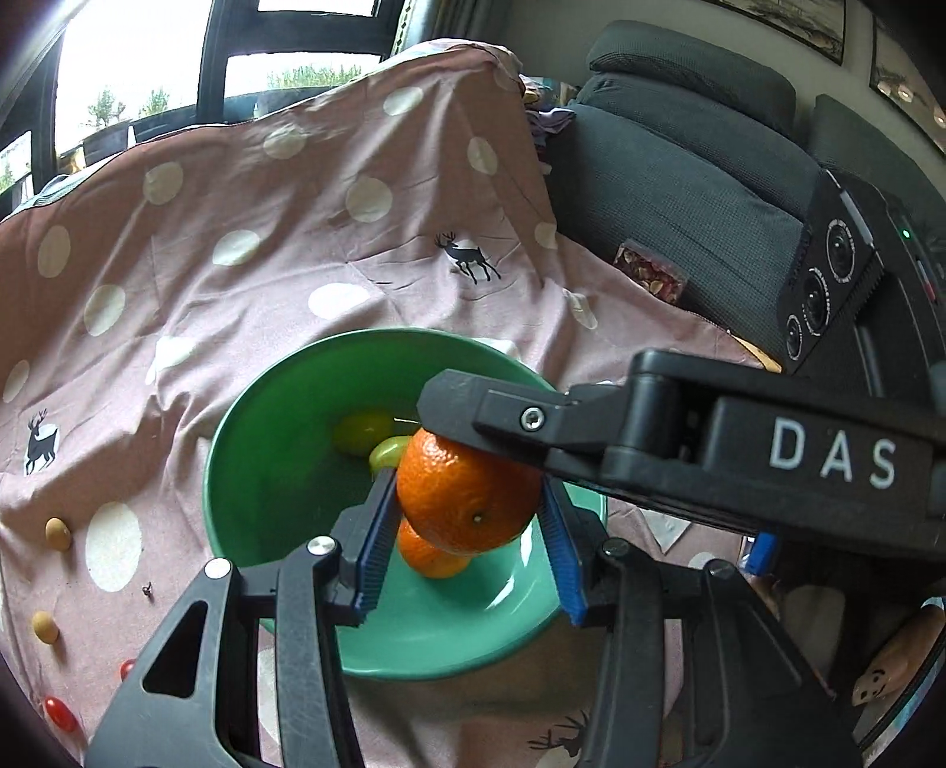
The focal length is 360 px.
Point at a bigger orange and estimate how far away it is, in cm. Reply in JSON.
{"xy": [467, 497], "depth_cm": 9.2}
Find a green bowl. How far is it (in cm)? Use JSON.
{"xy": [266, 473], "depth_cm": 19.1}
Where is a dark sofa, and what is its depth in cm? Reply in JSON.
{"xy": [680, 178], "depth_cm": 51.7}
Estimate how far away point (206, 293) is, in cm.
31.8
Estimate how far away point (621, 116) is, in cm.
60.6
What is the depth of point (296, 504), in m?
0.202
